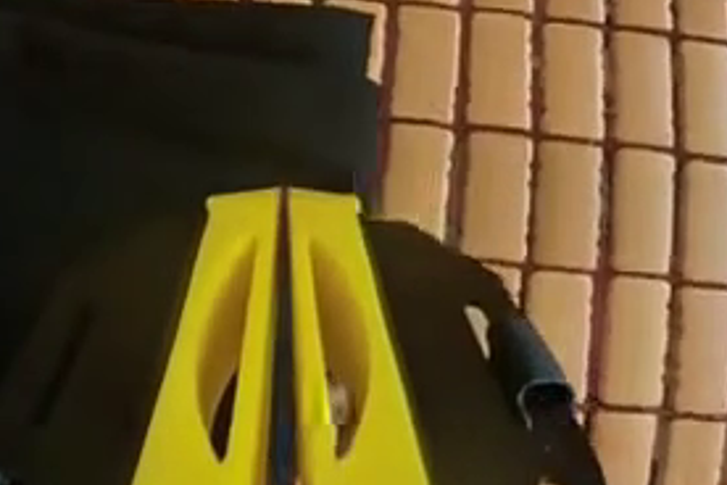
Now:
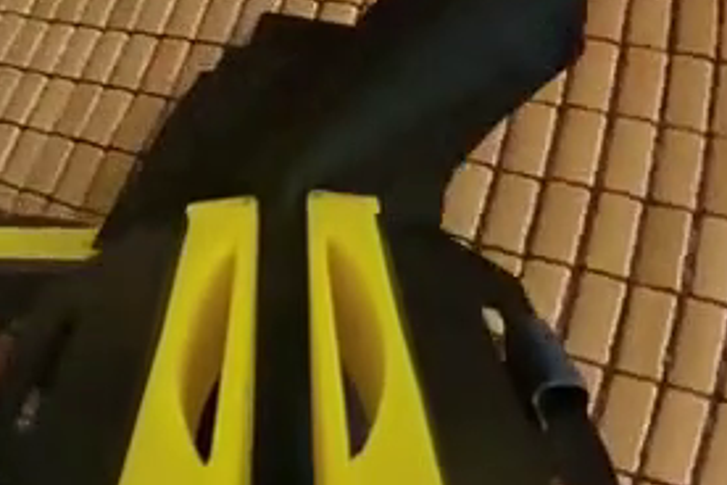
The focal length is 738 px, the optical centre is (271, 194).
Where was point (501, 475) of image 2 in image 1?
on the gripper
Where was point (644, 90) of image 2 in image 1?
out of view
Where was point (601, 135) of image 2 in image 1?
out of view
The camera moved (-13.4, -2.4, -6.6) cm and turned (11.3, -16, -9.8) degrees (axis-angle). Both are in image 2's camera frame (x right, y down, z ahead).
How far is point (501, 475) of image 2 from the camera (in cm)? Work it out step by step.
Match in image 1: it moves with the camera, so can't triangulate
Depth ≈ 7.2 cm
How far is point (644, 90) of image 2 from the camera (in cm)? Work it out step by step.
Match in image 1: out of view, so can't triangulate
Depth ≈ 35.6 cm
